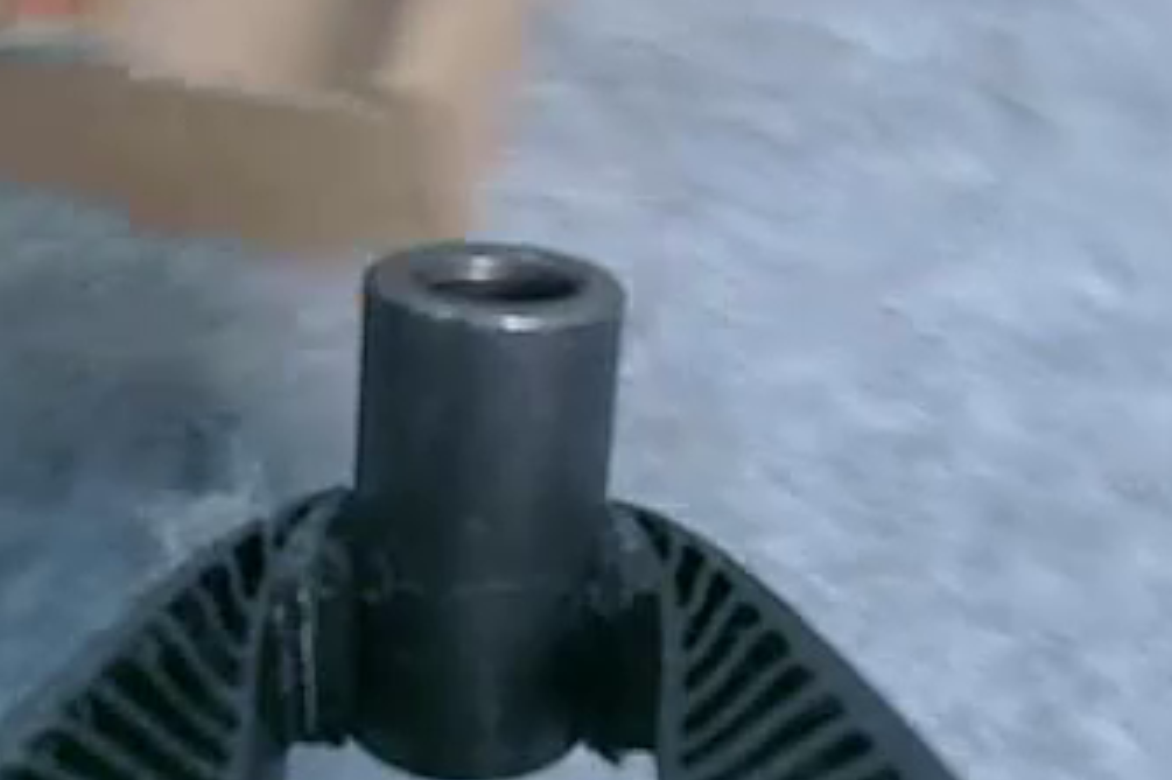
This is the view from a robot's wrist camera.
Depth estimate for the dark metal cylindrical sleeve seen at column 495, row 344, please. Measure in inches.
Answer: 4.3 in.
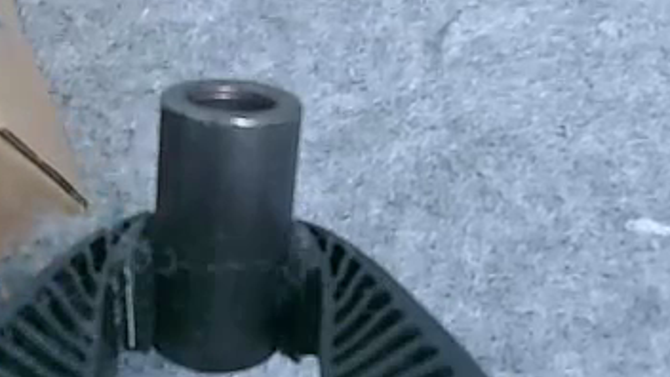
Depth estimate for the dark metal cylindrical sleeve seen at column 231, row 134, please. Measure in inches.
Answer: 4.4 in.
